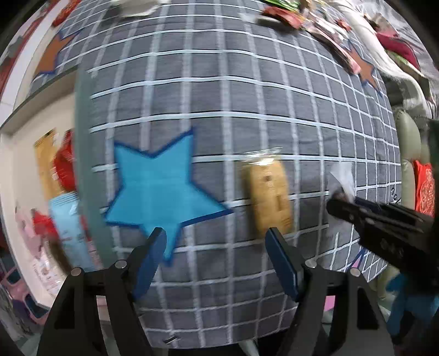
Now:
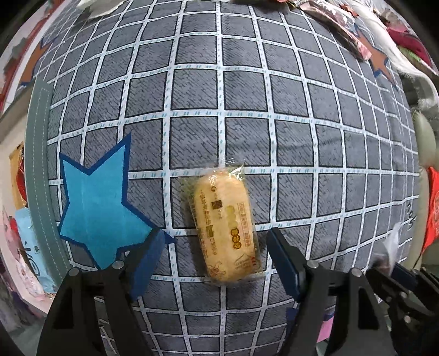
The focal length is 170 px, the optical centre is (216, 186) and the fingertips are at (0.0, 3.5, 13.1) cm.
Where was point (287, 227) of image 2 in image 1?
[306, 198]
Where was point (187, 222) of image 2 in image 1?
[244, 194]
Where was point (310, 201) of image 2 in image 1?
[319, 179]
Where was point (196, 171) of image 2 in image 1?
[250, 157]
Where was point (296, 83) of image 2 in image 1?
[306, 97]
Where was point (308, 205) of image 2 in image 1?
[318, 182]
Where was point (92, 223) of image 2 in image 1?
[153, 203]
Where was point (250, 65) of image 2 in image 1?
[277, 82]
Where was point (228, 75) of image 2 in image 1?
[264, 89]
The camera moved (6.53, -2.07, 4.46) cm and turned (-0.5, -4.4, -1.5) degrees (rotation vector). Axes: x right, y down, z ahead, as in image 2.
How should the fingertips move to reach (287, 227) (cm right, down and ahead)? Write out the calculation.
In image 1: (306, 198)
Lens distortion: too large to triangulate
Depth ≈ 14.1 cm
Right of the camera ≈ 6.5 cm
Down from the camera ≈ 3.7 cm
Offset = (right, down, depth) - fingertips = (6.5, 3.7, 14.1) - (0.0, 3.5, 13.1) = (6.5, 0.2, 1.0) cm
Would the fingertips close on that exact spot? no
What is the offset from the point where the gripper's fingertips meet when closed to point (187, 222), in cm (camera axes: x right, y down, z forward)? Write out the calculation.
In image 1: (244, 194)
Lens distortion: small
With the camera's turn undone = (244, 194) rotated by (0.5, 4.4, 1.5) degrees = (257, 194)
Disparity in x = 257 - 187 = 70 px
Pixels from centre = 257 - 216 = 41 px
Depth = (focal length * move right - pixels from centre * move ahead) / disparity = (170 * 6.53 - 41 * 4.46) / 70 = (1110.1 - 182.86) / 70 = 927.24 / 70 = 13.2 cm
Right of the camera = (x - centre x) * depth / focal length = (187 - 216) * 13.2 / 170 = -2.3 cm
Down from the camera = (y - centre y) * depth / focal length = (222 - 186) * 13.2 / 170 = 2.8 cm
Offset = (right, down, depth) - fingertips = (-2.3, 2.8, 13.2) - (0.0, 3.5, 13.1) = (-2.3, -0.7, 0.1) cm
Would the fingertips close on that exact spot? maybe
